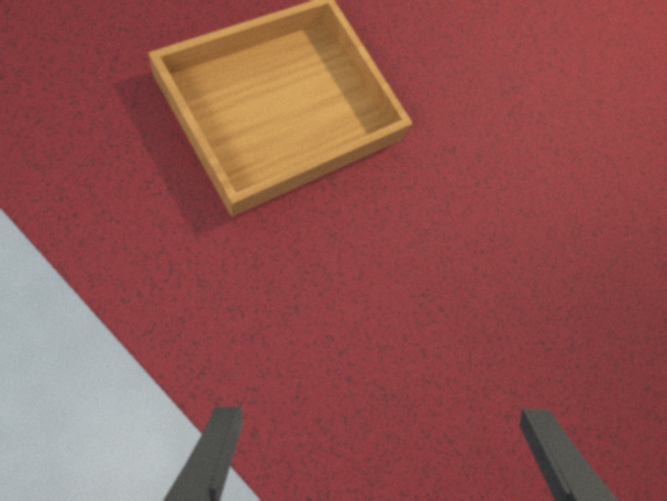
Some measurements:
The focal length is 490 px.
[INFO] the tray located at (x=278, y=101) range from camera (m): 0.421
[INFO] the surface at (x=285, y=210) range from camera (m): 0.397
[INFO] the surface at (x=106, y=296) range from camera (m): 0.349
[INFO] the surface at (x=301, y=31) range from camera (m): 0.447
